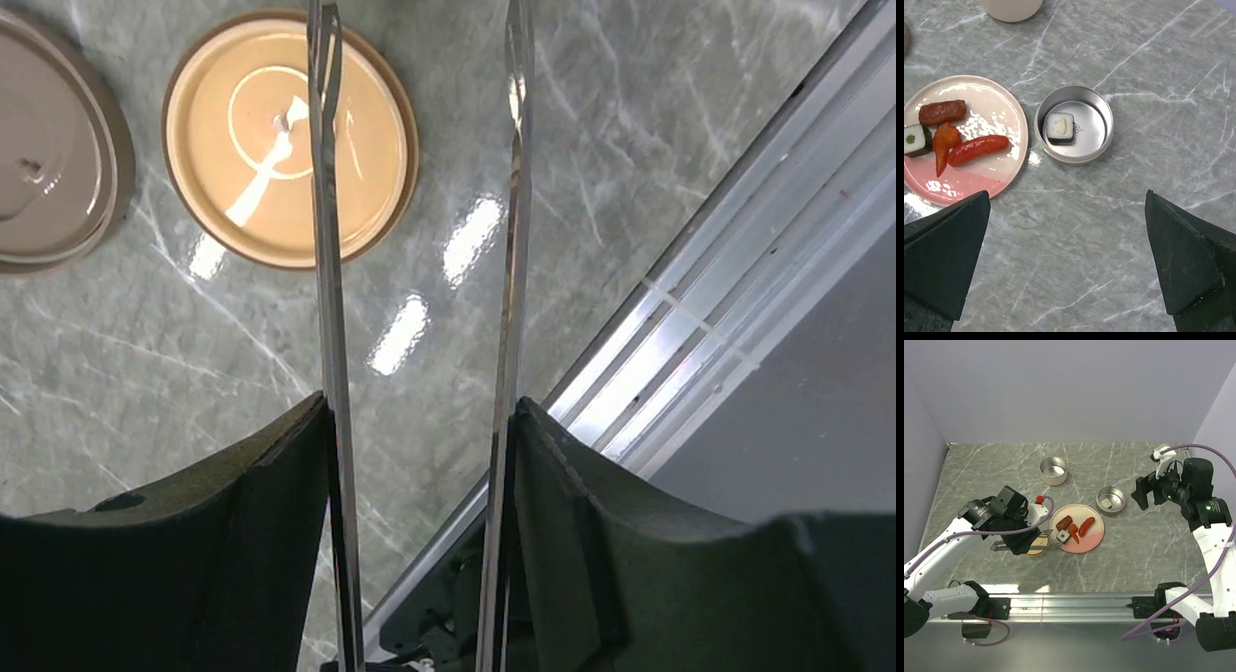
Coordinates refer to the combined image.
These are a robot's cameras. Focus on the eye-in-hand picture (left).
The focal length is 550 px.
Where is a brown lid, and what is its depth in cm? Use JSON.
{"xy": [49, 140], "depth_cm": 24.2}
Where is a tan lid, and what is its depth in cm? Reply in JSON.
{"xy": [290, 136], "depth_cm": 24.4}
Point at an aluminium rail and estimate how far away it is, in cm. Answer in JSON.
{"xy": [701, 322], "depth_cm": 31.0}
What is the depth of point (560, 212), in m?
0.279
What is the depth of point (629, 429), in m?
0.337
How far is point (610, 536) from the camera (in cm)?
6.0
